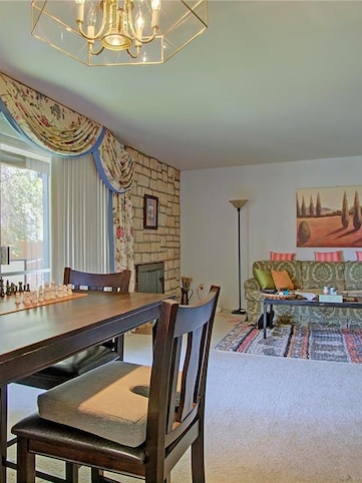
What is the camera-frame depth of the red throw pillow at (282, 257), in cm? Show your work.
Opposite edges: (269, 256), (295, 257)
Real span across the line of sight ≈ 37.7 cm
Span in pixels = sqrt((295 - 269)^2 + (257 - 256)^2) = 26 px
Focal length ≈ 400 px
Depth = focal length * real span / span in pixels = 400 * 37.7 / 26 = 580.0 cm
